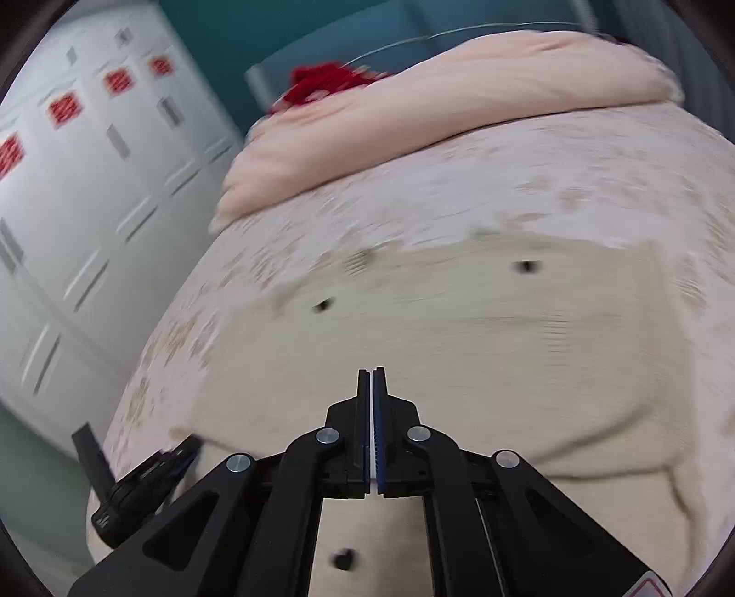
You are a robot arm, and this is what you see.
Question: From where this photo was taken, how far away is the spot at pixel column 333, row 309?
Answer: That's 324 millimeters.

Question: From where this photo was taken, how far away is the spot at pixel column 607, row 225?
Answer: That's 225 millimeters.

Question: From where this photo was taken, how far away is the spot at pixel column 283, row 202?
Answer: That's 706 millimeters.

